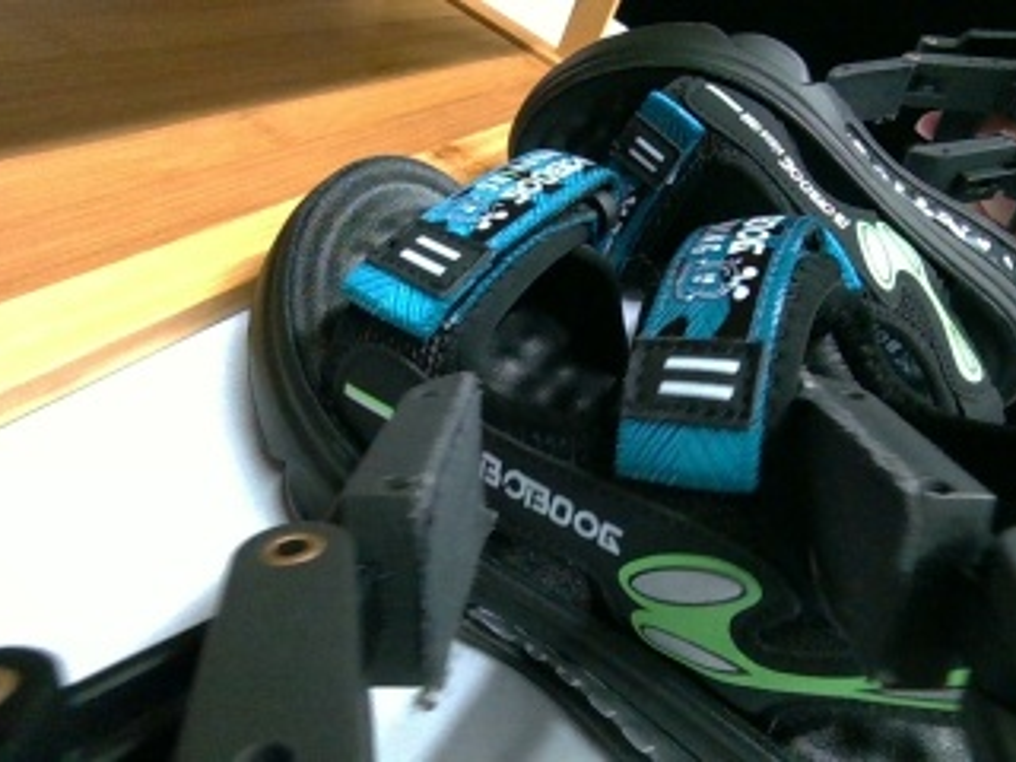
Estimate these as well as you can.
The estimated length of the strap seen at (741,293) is 5.1 centimetres.
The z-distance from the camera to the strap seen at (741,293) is 11.1 centimetres.
